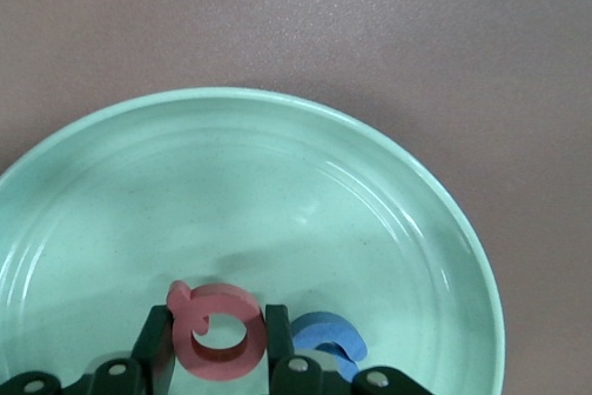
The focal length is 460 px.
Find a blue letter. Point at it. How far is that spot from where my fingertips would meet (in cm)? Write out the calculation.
Where the fingertips would meet: at (218, 329), depth: about 16.4 cm
Blue letter: at (330, 334), depth: about 17.3 cm
Forward = object depth - fingertip depth = 17.3 - 16.4 = 0.9 cm
Right of the fingertips: about 4.2 cm
Down from the fingertips: about 0.5 cm
Distance = sqrt(forward^2 + right^2 + down^2) = sqrt(0.9^2 + 4.2^2 + 0.5^2) = 4.3 cm
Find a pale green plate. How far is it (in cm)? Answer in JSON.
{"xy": [222, 173], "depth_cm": 16.5}
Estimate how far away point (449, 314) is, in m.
0.165
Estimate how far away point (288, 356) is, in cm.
12.1
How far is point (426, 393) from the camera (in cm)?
10.3
